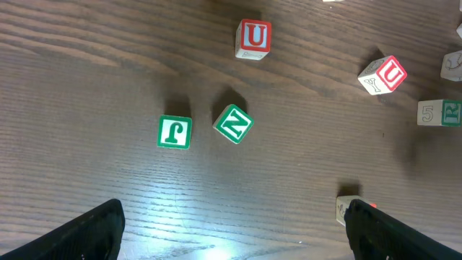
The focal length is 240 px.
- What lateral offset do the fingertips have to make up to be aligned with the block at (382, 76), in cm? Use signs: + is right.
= +16.5
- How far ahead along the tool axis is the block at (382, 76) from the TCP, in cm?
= 18.4
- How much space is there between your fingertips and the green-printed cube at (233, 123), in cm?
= 14.0
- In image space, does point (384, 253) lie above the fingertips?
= no
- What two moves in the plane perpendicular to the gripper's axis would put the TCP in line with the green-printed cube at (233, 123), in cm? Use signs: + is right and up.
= [+0.1, -2.3]
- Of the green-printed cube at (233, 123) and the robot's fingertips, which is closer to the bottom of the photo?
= the robot's fingertips
